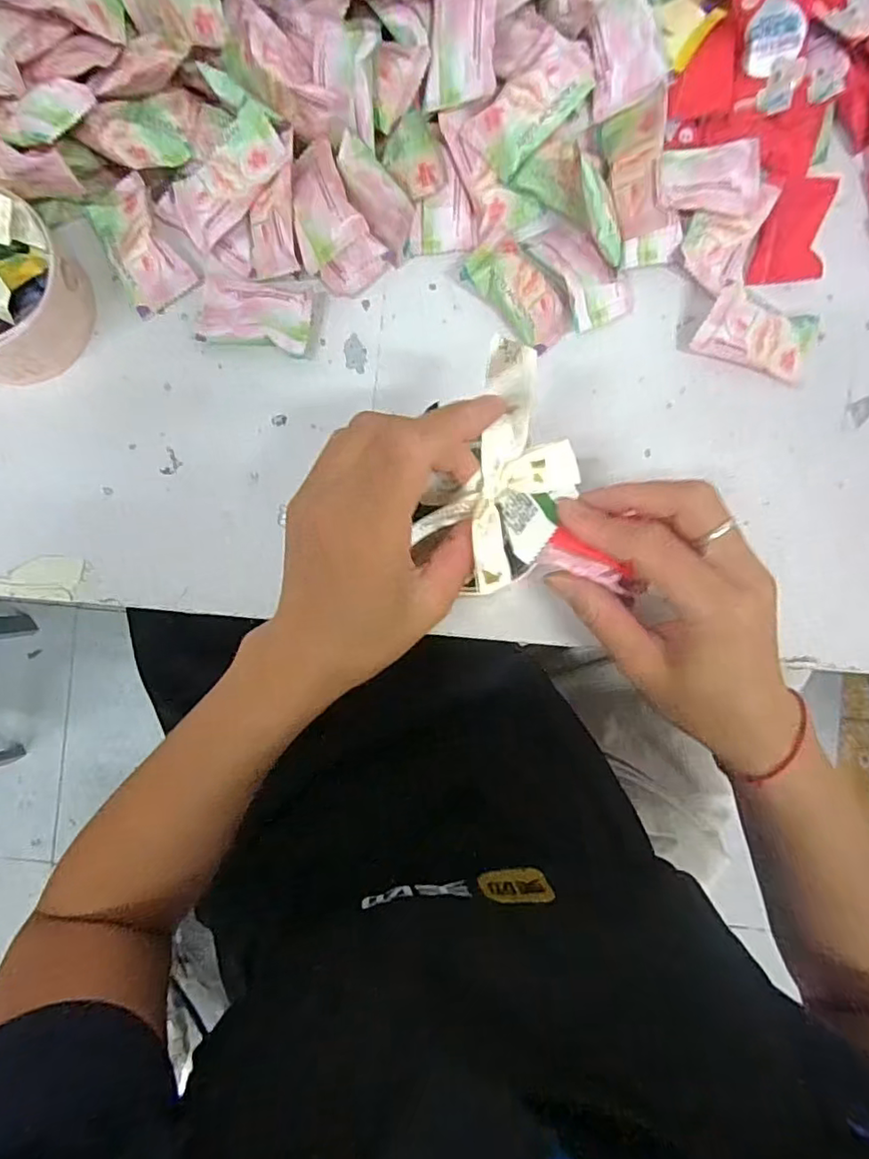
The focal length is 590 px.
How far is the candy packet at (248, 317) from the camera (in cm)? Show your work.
Edge pixels: (199, 304), (314, 323)
Actual size ≈ 6.4 cm
Size in pixels = sqrt((314 - 199)^2 + (323 - 304)^2) = 117 px
Distance from the camera = focal length * actual size / size in pixels = 590 * 6.4 / 117 = 32.3 cm
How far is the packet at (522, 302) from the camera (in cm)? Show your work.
Edge pixels: (476, 247), (564, 337)
Actual size ≈ 6.7 cm
Size in pixels = sqrt((564 - 476)^2 + (337 - 247)^2) = 126 px
Distance from the camera = focal length * actual size / size in pixels = 590 * 6.7 / 126 = 31.4 cm
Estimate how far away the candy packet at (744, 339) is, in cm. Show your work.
Edge pixels: (703, 314), (806, 357)
Actual size ≈ 5.9 cm
Size in pixels = sqrt((806 - 703)^2 + (357 - 314)^2) = 112 px
Distance from the camera = focal length * actual size / size in pixels = 590 * 5.9 / 112 = 31.1 cm
